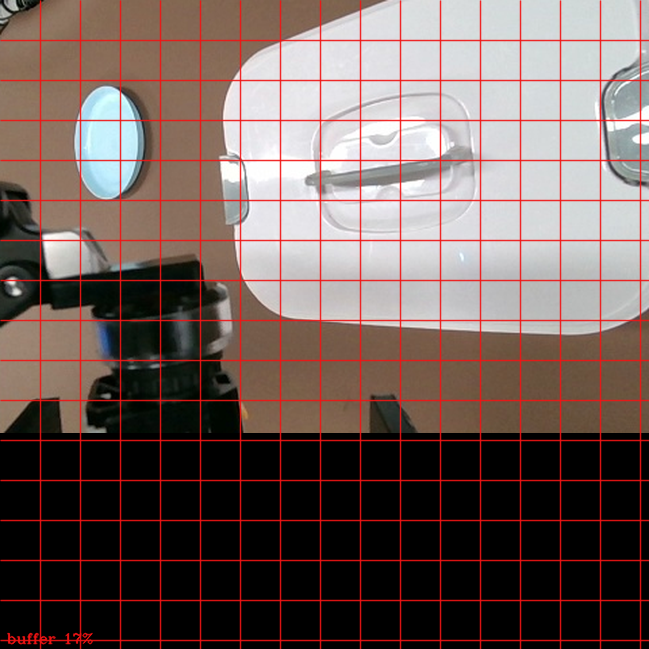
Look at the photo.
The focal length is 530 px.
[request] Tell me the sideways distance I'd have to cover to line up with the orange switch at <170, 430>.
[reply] 6 mm left
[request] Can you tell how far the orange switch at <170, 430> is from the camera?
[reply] ~108 mm
